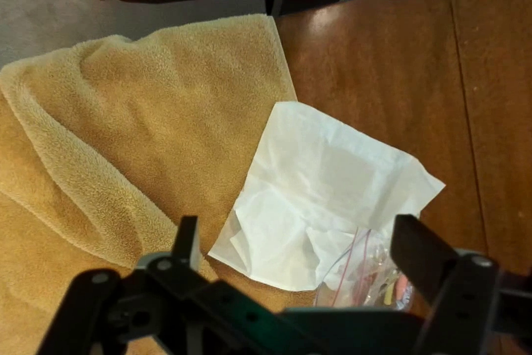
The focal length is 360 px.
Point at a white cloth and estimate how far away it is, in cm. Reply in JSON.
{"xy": [306, 192], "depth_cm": 39.6}
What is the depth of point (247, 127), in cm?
40.2
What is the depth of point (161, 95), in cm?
40.0
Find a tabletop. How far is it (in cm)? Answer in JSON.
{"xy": [380, 64], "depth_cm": 38.5}
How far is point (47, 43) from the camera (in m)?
1.175
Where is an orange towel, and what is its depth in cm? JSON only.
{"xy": [187, 124], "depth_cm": 40.5}
